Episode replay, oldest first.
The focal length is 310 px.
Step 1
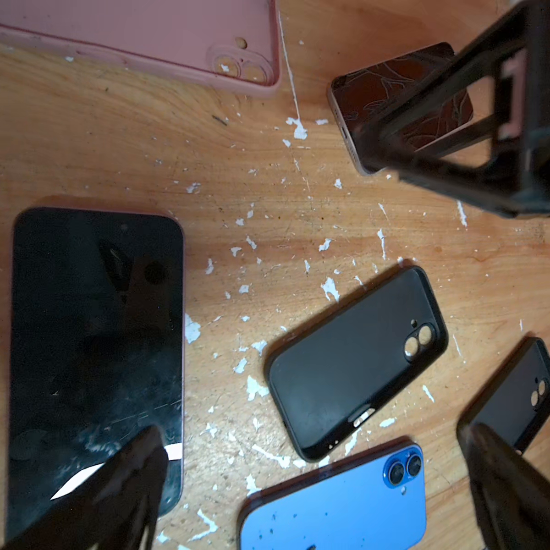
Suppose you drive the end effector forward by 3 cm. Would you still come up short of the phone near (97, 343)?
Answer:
Yes
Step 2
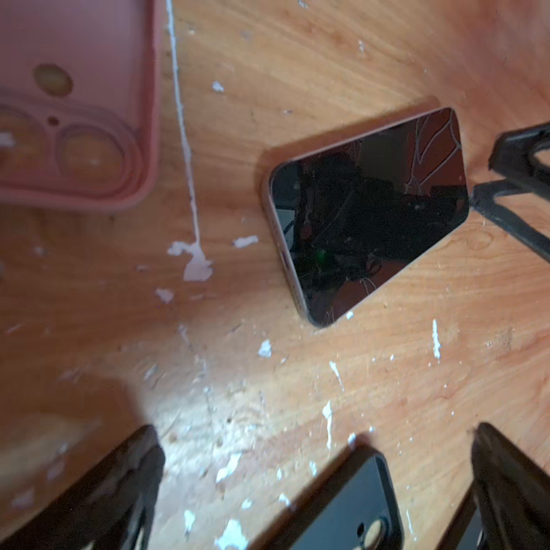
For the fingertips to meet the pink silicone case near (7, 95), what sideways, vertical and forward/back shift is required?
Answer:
Relative to the gripper's fingertips, the pink silicone case near (7, 95) is positioned 7.6 cm left, 8.8 cm up and 2.7 cm forward.
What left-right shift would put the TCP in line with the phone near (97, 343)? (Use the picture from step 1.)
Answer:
I need to move sideways to line up with the phone near (97, 343), and the move is 10.2 cm left.
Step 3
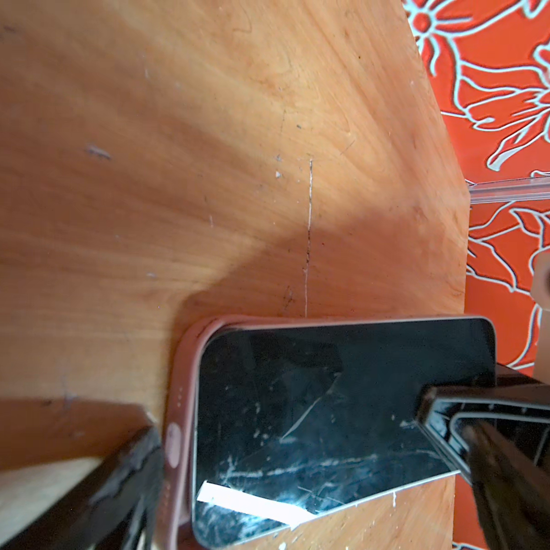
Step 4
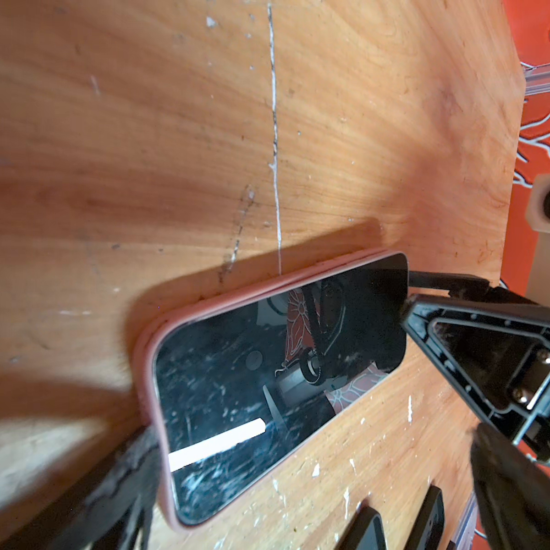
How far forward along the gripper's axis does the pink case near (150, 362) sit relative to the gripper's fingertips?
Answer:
Projected onto the approach axis, the distance from the fingertips to the pink case near (150, 362) comes to 1.0 cm.
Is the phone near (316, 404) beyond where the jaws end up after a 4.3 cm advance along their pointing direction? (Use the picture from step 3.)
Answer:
No
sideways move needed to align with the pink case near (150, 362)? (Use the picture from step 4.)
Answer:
Seen from the wrist camera, the pink case near (150, 362) is offset from the fingertips by 4.8 cm left.
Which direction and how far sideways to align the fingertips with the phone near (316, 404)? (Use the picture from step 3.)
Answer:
The lateral move that lines the hand up with the phone near (316, 404) is 0.3 cm right.
